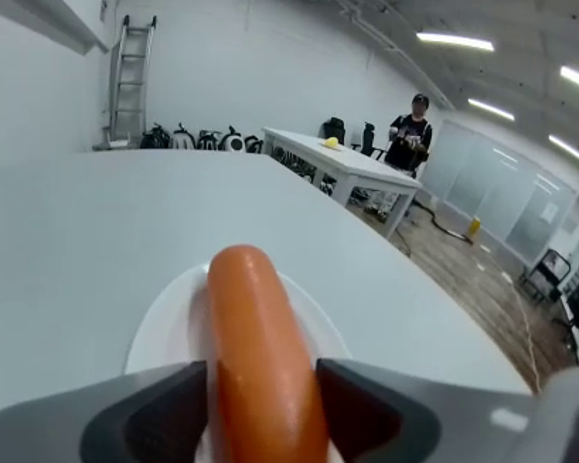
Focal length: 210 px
Compute the depth of the sausage at column 261, row 390 in camera coordinates. I need it in centimeters. Just the number.
Answer: 6.6
What distance separates the plate at column 160, row 327 from the spot at pixel column 391, row 89? I need it in centimeters. Just the number.
Answer: 591.0
Guess how far the plate at column 160, row 327 is from the lens. I need it in centimeters. Just the number.
Answer: 9.5
Could you work out the distance between the sausage at column 261, row 390 and the spot at pixel column 237, row 266? I need it in centimeters. Just the number.
Answer: 6.1
